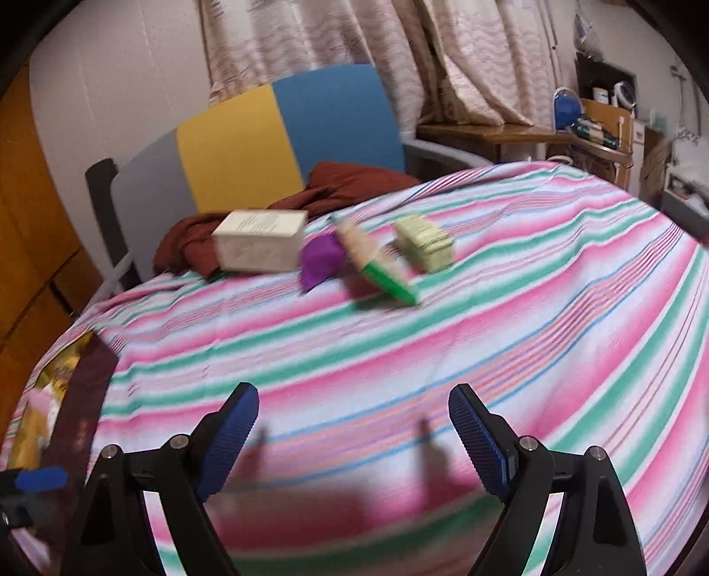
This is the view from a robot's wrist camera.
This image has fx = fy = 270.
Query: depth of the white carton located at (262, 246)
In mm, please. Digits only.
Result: 275
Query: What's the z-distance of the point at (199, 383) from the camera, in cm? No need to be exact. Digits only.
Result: 20
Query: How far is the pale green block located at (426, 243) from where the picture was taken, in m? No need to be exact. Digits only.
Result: 0.23
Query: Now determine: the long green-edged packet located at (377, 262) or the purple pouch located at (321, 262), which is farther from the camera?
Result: purple pouch
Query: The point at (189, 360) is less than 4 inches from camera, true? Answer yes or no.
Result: No
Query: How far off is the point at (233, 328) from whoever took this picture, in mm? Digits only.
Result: 243
